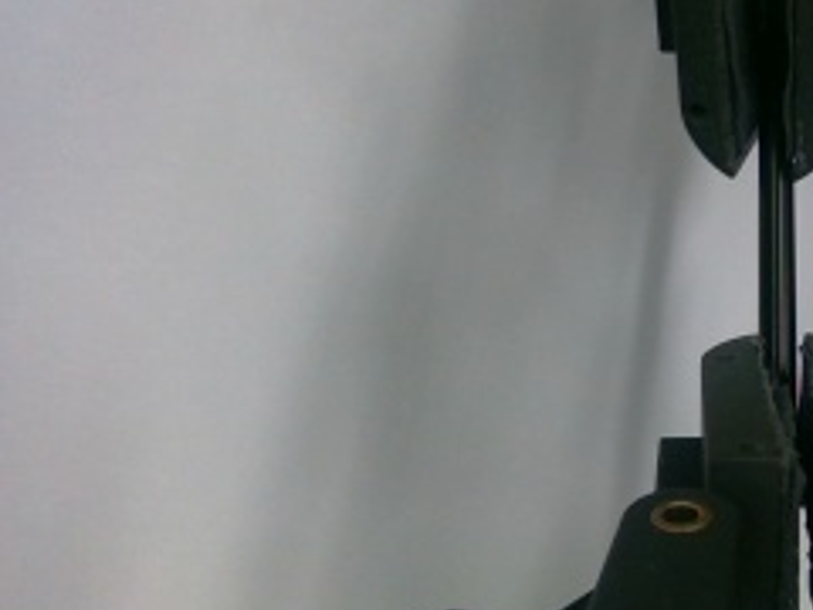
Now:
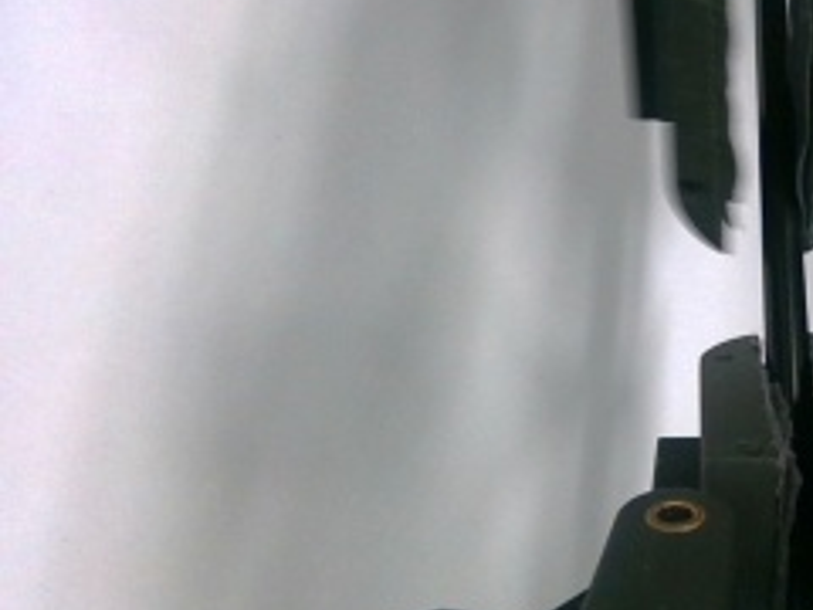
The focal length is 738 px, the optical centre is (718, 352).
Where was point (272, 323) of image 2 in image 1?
[453, 372]
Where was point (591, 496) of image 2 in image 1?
hidden
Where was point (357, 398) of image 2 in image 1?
[520, 442]
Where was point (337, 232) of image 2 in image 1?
[509, 293]
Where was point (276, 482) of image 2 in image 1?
[450, 512]
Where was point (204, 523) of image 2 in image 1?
[392, 543]
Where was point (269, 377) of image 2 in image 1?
[448, 420]
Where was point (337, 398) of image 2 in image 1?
[503, 441]
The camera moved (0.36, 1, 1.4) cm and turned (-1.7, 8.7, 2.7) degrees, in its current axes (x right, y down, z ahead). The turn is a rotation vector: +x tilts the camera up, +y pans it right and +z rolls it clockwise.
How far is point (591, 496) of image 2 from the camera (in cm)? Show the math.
Match in image 1: hidden, so can't triangulate
Estimated depth ~ 16.2 cm
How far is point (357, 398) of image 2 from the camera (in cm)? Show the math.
Match in image 1: (520, 442)
Lens distortion: small
Without the rotation = (520, 442) rotated by (1.7, -8.7, -2.7) degrees = (399, 437)
Parallax in x = 399 - 357 = 42 px
Pixels from centre = 399 - 718 = -319 px
Depth = (focal length * move right - pixels from centre * move ahead) / parallax = (738 * 0.36 - (-319) * 1.4) / 42 = (265.68 - (-446.6)) / 42 = 712.28 / 42 = 17.0 cm
